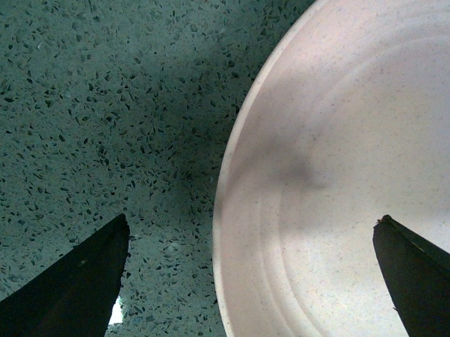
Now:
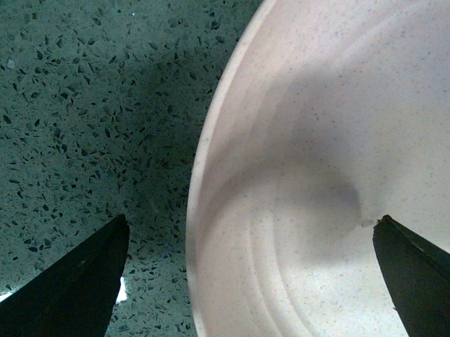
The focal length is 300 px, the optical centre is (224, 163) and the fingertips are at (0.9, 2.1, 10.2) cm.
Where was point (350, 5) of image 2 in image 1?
[339, 50]
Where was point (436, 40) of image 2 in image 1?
[408, 76]
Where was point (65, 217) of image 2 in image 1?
[104, 220]
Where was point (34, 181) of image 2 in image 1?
[80, 189]
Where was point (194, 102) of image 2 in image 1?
[214, 125]
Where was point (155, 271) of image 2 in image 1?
[178, 267]
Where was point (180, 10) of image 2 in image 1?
[203, 52]
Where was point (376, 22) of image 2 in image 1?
[359, 62]
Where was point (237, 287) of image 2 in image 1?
[249, 279]
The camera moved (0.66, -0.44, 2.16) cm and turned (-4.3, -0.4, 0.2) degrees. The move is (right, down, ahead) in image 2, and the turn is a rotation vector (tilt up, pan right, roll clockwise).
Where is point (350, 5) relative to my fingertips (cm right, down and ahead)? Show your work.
In image 1: (339, 50)
Lens distortion: small
With the camera's turn undone = (339, 50) rotated by (4.3, 0.4, -0.2) degrees = (345, 23)
Shift in y = 23 - 5 = 18 px
Pixels from centre = 23 - 163 = -140 px
Depth = (focal length * move down - pixels from centre * move ahead) / shift = (300 * (-0.44) - (-140) * 2.16) / 18 = (-132 - (-302.4)) / 18 = 170.4 / 18 = 9.5 cm
Right of the camera = (x - centre x) * depth / focal length = (350 - 224) * 9.5 / 300 = 4.0 cm
Down from the camera = (y - centre y) * depth / focal length = (5 - 163) * 9.5 / 300 = -5.0 cm
From the fingertips = (right, down, depth) - fingertips = (4.0, -5.0, 9.5) - (0.9, 2.1, 10.2) = (3.1, -7.1, -0.7) cm
Between the fingers? no
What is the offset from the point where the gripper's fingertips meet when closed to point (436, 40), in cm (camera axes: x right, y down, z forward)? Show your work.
In image 1: (408, 76)
Lens distortion: small
With the camera's turn undone = (408, 76) rotated by (4.3, 0.4, -0.2) degrees = (415, 50)
Shift in x = 415 - 436 = -21 px
Pixels from centre = 415 - 224 = 191 px
Depth = (focal length * move right - pixels from centre * move ahead) / shift = (300 * 0.66 - 191 * 2.16) / (-21) = (198 - 412.56) / (-21) = -214.56 / (-21) = 10.2 cm
Right of the camera = (x - centre x) * depth / focal length = (436 - 224) * 10.2 / 300 = 7.2 cm
Down from the camera = (y - centre y) * depth / focal length = (40 - 163) * 10.2 / 300 = -4.2 cm
From the fingertips = (right, down, depth) - fingertips = (7.2, -4.2, 10.2) - (0.9, 2.1, 10.2) = (6.3, -6.3, 0.0) cm
Between the fingers? no
